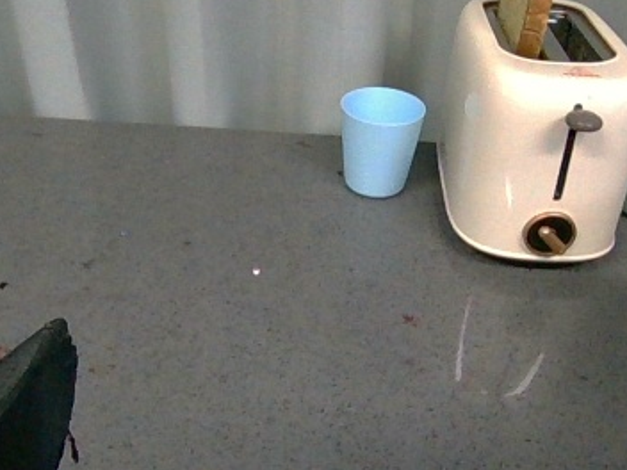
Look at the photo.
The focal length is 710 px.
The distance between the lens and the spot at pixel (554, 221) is 21.5 inches.
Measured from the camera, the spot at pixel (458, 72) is 24.0 inches away.
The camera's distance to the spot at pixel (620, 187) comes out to 21.5 inches.
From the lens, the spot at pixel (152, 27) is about 28.9 inches away.
